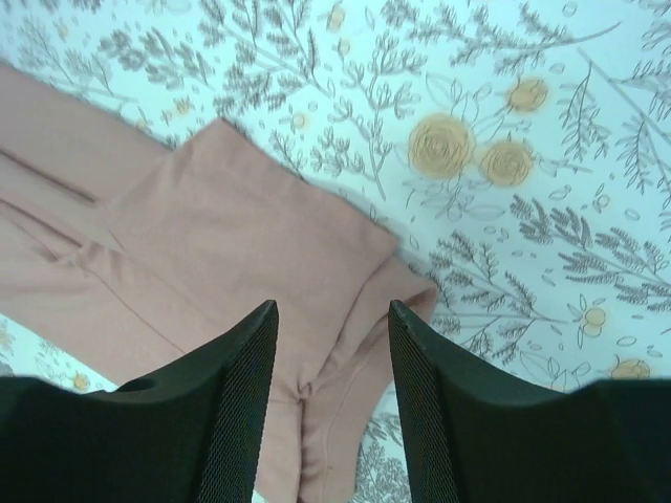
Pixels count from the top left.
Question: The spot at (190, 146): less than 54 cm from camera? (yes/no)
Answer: Yes.

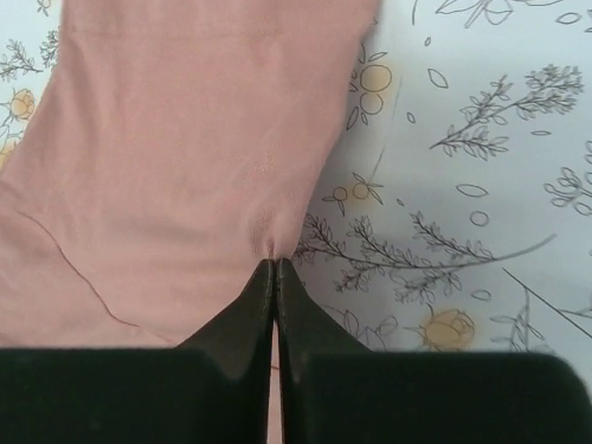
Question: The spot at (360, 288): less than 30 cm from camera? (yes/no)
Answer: Yes.

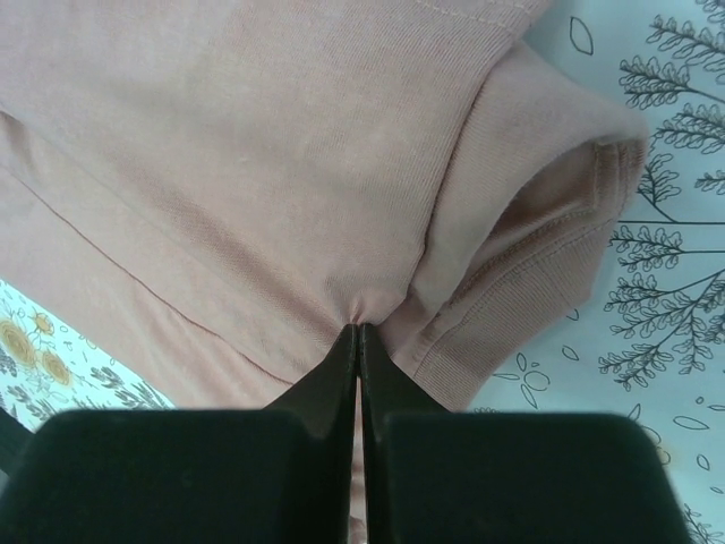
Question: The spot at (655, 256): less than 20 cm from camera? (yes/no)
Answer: Yes.

